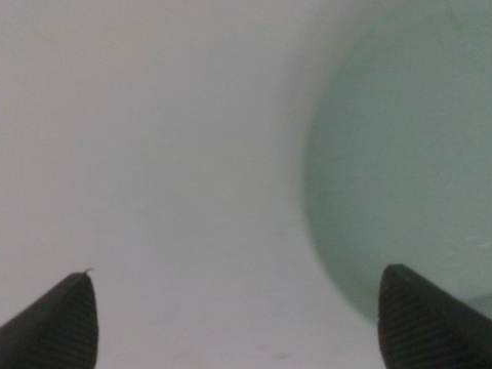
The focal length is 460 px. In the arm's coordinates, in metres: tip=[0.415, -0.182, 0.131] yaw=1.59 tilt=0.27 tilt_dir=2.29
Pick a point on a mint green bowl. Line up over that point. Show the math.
Mint green bowl: pixel (438, 154)
Spot straight below the gripper: (184, 207)
Error right in the picture ≈ 0.131 m
Error up in the picture ≈ 0.020 m
Picture right, in the arm's axes = (cos(yaw), sin(yaw)) = (cos(1.59), sin(1.59)) = (-0.019, 1.000)
Picture up, in the arm's axes = (-sin(yaw), cos(yaw)) = (-1.000, -0.019)
Move = error right × picture right + error up × picture up = 0.131 × (-0.019, 1.000) + 0.020 × (-1.000, -0.019) = (-0.022, 0.131) m
Target = tip + move = (0.415, -0.182) + (-0.022, 0.131) = (0.393, -0.051) m
Distance to move = √((-0.022)² + 0.131²) = 0.133 m
Lined up before the move (within 0.02 m)? 0.133 ≥ 0.02, so no
